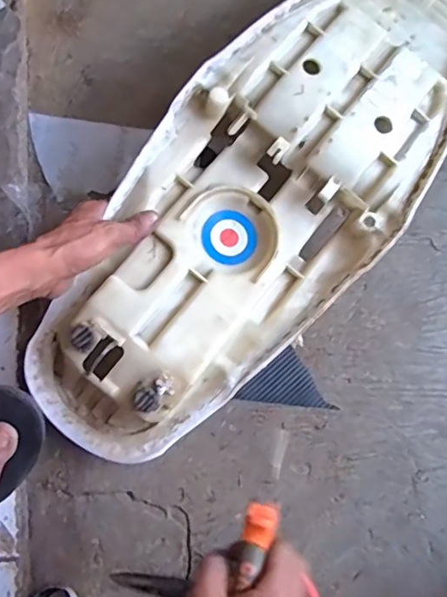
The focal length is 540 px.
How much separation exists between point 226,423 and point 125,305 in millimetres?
172

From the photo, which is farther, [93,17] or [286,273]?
[93,17]

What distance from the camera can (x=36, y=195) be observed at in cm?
61.3

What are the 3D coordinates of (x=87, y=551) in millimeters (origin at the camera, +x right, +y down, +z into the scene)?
(-142, 263, 558)

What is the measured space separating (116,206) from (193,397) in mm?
210

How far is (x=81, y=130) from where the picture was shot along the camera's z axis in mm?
637

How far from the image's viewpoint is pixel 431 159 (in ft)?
1.861

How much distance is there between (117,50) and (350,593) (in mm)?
665

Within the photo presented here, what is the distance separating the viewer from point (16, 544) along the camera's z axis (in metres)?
0.550

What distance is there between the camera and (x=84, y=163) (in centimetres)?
62.3

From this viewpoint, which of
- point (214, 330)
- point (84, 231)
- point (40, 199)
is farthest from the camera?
point (40, 199)

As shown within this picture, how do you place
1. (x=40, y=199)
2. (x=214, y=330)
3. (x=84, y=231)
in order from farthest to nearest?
(x=40, y=199)
(x=214, y=330)
(x=84, y=231)

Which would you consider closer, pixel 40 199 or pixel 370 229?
pixel 370 229

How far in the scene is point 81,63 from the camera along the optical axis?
0.651 metres

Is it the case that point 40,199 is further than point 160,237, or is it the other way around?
point 40,199

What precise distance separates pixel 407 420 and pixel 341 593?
7.36 inches

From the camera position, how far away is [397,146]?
571 millimetres

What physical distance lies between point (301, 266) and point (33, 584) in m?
0.427

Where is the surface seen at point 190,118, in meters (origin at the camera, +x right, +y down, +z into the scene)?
(-0.035, -0.190, 0.558)

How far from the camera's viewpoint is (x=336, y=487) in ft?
1.876

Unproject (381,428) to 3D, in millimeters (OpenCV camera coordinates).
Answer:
(167, 137, 583)

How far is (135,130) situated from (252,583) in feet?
1.614

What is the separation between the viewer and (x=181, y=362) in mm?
515
